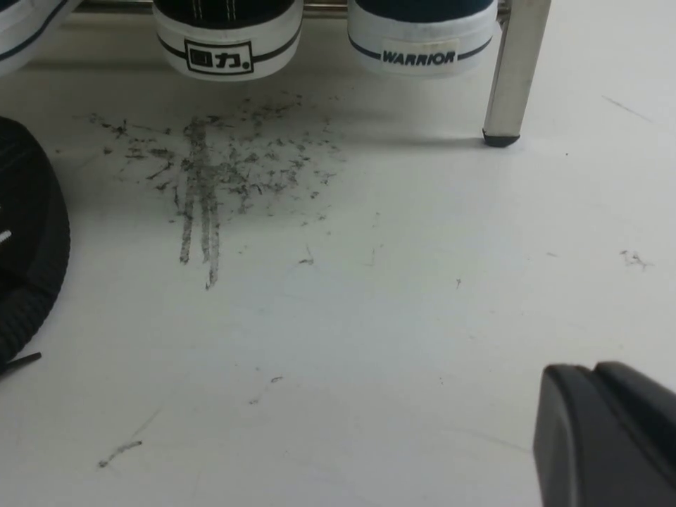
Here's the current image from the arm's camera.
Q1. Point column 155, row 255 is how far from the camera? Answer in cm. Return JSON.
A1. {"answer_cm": 32.1}

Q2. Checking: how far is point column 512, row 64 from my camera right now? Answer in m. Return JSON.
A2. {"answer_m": 0.365}

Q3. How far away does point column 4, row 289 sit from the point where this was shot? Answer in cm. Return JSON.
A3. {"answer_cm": 25.8}

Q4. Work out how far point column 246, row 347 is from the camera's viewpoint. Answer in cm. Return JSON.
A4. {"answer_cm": 27.9}

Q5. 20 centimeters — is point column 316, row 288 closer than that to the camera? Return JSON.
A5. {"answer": false}

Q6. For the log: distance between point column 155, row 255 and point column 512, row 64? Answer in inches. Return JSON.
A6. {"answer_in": 8.8}

